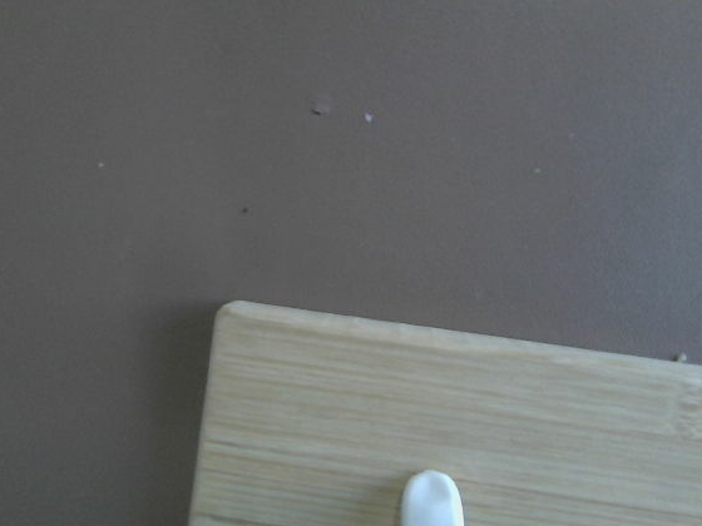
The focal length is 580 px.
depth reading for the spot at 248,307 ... 18 cm
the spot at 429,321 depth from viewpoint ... 19 cm
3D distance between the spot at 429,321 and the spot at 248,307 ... 6 cm
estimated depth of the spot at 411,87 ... 18 cm
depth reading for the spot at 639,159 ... 18 cm
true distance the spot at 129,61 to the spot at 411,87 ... 9 cm
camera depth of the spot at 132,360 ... 19 cm
